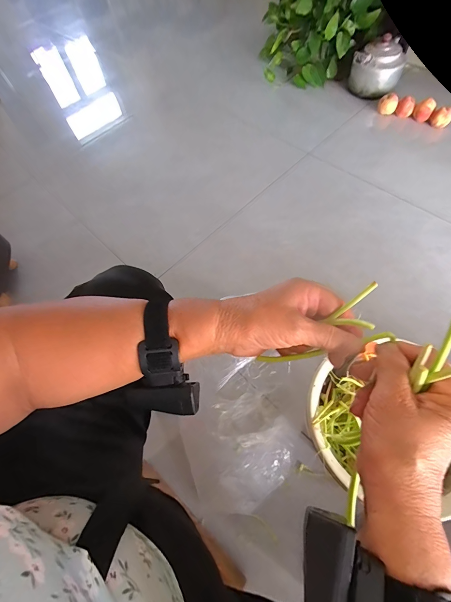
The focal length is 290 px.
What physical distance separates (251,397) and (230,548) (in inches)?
11.58

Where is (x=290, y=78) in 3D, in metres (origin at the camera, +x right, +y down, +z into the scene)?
(0.301, -1.037, 1.356)

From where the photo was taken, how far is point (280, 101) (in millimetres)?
1382

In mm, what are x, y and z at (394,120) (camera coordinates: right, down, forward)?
(681, -725, 1179)

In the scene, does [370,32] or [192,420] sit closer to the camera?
[192,420]

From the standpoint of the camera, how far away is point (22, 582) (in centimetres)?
14.7

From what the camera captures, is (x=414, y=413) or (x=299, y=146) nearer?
(x=414, y=413)

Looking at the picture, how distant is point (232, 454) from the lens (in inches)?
26.04

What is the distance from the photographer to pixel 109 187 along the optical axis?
1.284 m

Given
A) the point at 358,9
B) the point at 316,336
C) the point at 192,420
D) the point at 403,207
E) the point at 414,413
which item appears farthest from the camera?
the point at 358,9

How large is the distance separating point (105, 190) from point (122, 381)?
4.071 feet

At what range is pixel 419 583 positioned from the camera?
17.0 cm

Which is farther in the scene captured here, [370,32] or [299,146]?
[299,146]

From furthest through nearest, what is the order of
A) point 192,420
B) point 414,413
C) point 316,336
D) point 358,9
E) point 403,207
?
point 358,9 > point 403,207 > point 192,420 > point 316,336 > point 414,413

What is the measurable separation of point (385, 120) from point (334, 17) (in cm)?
44.0

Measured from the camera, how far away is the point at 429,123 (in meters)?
1.128

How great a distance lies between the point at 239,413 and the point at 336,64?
1.479 m

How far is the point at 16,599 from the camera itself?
14.0 centimetres

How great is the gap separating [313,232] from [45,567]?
920mm

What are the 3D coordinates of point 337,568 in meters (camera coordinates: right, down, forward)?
(0.070, 0.166, 0.182)

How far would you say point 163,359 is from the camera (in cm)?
25.7

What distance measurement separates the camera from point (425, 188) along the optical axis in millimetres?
1057

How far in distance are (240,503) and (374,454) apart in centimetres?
43.9
